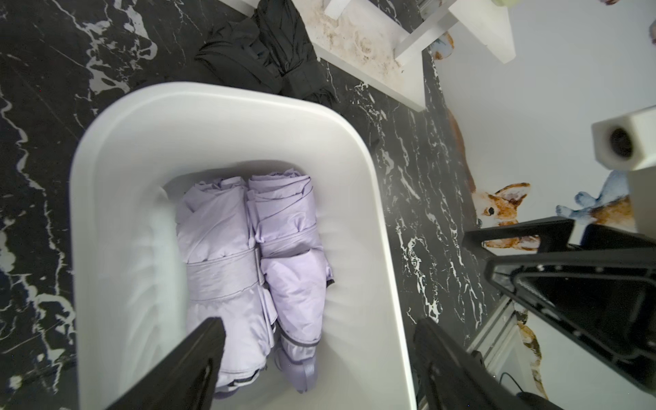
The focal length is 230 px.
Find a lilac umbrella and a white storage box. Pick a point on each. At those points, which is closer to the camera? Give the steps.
Lilac umbrella: pixel (295, 265), depth ≈ 19.8 cm
White storage box: pixel (178, 134), depth ≈ 13.6 cm
Compare the depths: 13.6 < 19.8
Closer: white storage box
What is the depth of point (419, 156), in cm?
44.2
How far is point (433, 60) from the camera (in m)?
0.534
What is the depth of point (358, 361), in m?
0.187
